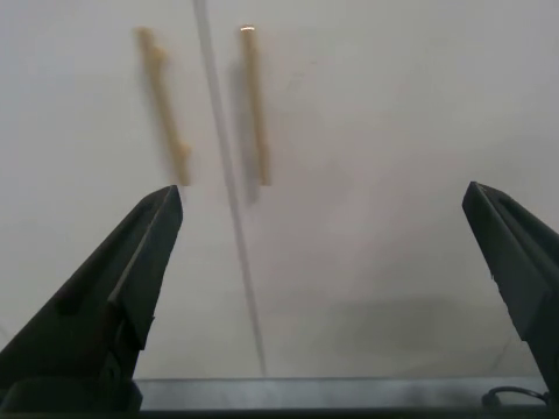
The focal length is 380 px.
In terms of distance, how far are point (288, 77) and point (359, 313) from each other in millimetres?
376

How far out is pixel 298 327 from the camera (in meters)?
0.592

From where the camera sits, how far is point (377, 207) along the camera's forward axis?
410mm

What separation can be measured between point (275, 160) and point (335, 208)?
0.301ft

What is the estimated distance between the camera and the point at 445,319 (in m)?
0.556

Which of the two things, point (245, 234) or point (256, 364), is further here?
point (256, 364)

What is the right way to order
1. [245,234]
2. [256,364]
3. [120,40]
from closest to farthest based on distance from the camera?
[120,40], [245,234], [256,364]

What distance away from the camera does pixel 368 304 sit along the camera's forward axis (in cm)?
53.7

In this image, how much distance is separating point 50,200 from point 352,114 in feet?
1.128

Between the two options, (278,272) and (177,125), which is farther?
(278,272)

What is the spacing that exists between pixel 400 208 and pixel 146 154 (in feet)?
0.889

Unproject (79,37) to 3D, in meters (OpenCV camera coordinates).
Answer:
(-0.155, -0.133, 0.298)

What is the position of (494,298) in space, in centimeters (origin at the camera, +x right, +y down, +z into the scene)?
(30.3, 12.6, 51.5)

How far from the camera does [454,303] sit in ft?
1.728

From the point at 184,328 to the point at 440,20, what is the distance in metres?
0.547

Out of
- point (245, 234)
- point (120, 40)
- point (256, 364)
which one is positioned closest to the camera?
point (120, 40)

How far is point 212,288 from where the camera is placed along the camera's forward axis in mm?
529

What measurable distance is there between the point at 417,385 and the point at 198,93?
77.2 cm

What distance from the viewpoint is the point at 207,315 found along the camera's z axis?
0.580 meters

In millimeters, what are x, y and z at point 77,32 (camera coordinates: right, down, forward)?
(-155, -136, 296)

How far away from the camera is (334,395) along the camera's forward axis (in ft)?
2.675

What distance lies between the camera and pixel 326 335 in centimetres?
60.6

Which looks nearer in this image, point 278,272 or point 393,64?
point 393,64
